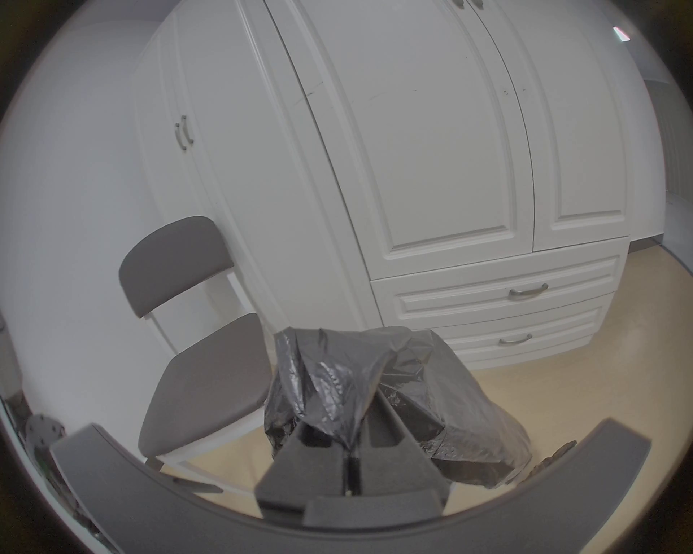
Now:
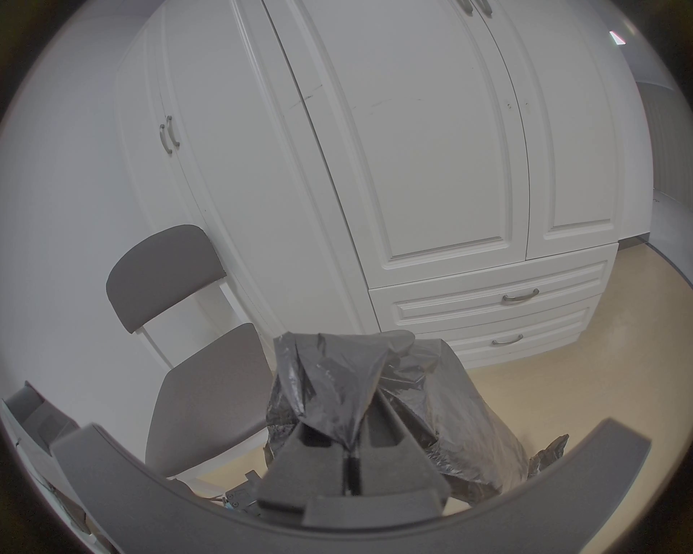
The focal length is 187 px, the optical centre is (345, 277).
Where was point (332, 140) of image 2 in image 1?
[334, 133]
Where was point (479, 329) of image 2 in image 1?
[485, 326]
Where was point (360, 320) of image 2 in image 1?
[363, 313]
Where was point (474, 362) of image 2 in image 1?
[481, 362]
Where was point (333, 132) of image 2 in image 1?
[334, 125]
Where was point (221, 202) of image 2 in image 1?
[231, 194]
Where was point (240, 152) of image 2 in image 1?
[248, 147]
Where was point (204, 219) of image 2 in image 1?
[215, 211]
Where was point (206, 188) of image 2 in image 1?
[217, 181]
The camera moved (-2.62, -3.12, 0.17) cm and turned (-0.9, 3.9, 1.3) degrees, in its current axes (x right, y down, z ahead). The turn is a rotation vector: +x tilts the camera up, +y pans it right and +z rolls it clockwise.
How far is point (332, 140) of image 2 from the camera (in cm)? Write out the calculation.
In image 1: (334, 133)
Lens distortion: too large to triangulate
Depth ≈ 30.3 cm
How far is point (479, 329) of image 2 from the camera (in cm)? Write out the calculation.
In image 1: (485, 326)
Lens distortion: too large to triangulate
Depth ≈ 46.4 cm
